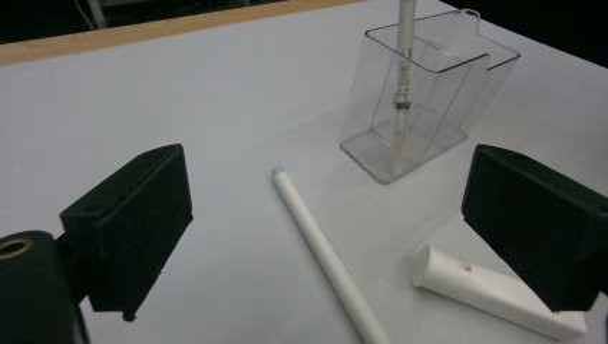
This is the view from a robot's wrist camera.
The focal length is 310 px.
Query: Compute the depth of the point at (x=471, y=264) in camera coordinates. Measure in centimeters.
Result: About 18.5 cm
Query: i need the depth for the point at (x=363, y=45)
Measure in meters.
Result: About 0.212 m
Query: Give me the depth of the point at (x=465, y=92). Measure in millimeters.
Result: About 222 mm
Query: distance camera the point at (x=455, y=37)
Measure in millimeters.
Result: About 275 mm
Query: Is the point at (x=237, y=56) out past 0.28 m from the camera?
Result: Yes
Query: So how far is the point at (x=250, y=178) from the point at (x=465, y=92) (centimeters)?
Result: About 17.2 cm
